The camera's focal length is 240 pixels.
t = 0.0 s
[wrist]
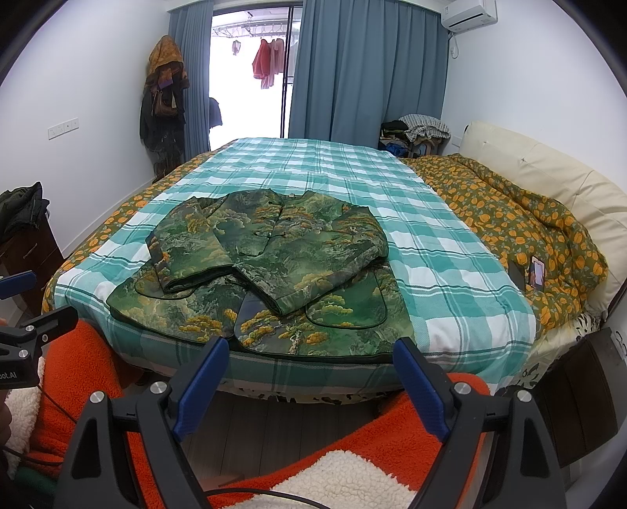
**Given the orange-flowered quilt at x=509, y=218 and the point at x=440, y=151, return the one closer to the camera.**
The orange-flowered quilt at x=509, y=218 is closer.

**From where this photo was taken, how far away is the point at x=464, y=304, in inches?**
Depth: 17.4 inches.

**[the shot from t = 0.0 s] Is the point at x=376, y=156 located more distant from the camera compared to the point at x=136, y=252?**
yes

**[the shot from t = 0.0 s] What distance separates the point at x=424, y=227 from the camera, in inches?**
The point at x=424, y=227 sits about 28.5 inches away.

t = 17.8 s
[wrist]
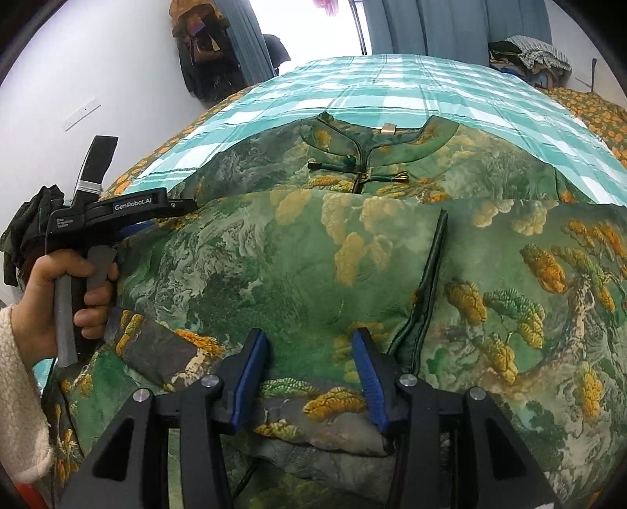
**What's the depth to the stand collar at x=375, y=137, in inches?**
It's about 7.5 inches away.

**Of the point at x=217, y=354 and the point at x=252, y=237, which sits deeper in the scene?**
It's the point at x=252, y=237.

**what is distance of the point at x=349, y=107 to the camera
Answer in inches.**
12.4 inches or so.

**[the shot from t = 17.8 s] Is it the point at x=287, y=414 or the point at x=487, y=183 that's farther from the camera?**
The more distant is the point at x=487, y=183.

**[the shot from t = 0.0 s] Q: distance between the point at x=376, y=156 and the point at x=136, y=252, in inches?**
Straight line: 62.9 inches.

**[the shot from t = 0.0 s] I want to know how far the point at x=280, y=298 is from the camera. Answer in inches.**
Around 13.9 inches.

